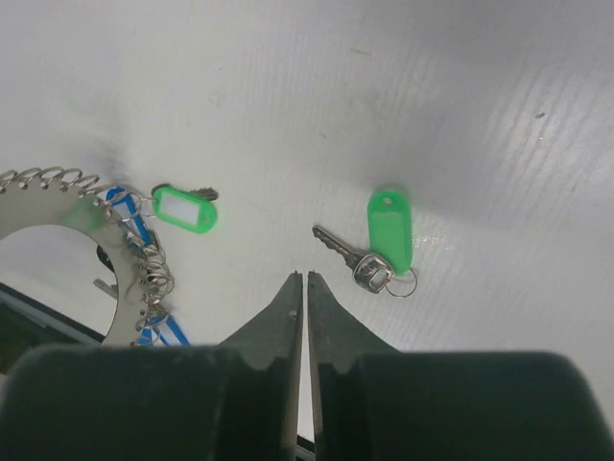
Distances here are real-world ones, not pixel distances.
Going straight from the point at (578,268) to the point at (317,108) covers 151 mm.
The 3D distance between the table located at (499,106) and the green-tagged key located at (389,239) comes to 82 mm.
Comparing how far the table located at (499,106) and the green-tagged key located at (389,239) are from the camera, the nearer is the table.
As the crow flies, the point at (336,195) to the point at (317,320) is 124 mm.
Seen from the camera, the point at (578,268) lies at a depth of 179 mm.
